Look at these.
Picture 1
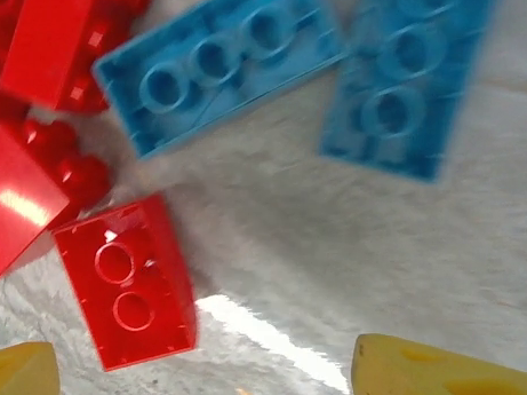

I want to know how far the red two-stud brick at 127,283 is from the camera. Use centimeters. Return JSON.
{"answer_cm": 13.7}
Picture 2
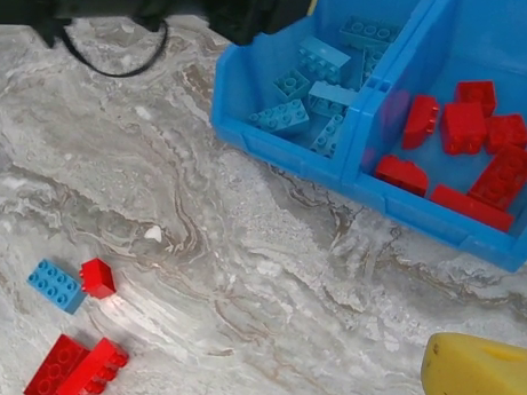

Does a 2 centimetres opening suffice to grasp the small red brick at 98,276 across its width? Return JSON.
{"answer": false}
